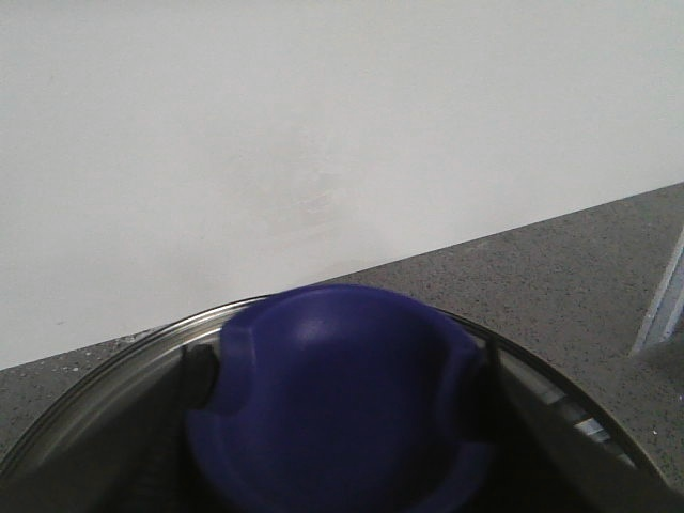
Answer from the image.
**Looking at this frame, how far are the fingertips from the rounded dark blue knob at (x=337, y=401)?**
0.4 cm from the fingertips.

